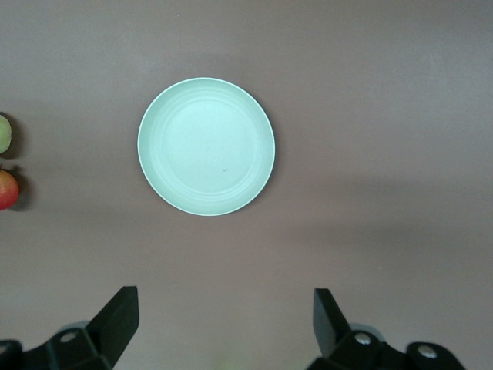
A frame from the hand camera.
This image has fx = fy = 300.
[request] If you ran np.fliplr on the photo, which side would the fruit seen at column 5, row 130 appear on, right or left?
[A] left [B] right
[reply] B
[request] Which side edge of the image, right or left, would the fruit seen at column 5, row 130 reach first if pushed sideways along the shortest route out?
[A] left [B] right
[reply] A
